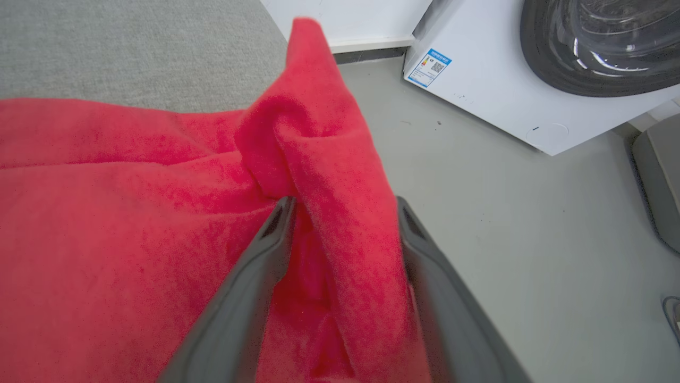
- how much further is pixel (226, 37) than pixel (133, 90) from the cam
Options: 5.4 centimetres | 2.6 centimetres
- 5.4 centimetres
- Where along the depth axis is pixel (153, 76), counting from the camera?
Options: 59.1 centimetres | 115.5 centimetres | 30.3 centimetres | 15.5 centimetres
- 15.5 centimetres
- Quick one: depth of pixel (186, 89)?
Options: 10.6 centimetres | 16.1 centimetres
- 16.1 centimetres
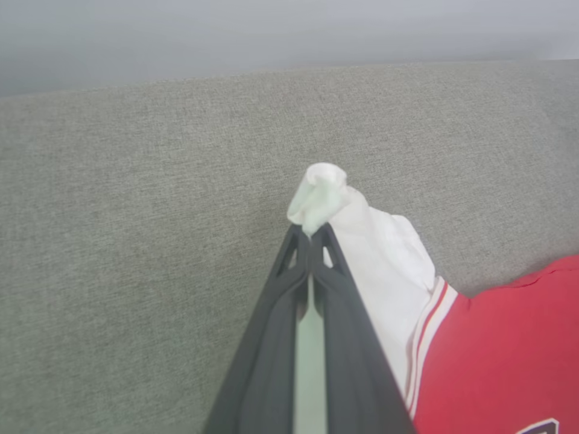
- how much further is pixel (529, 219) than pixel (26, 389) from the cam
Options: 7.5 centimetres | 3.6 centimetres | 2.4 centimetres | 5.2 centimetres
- 7.5 centimetres
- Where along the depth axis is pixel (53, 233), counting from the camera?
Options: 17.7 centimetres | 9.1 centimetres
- 17.7 centimetres
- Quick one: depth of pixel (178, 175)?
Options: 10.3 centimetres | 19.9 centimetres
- 19.9 centimetres
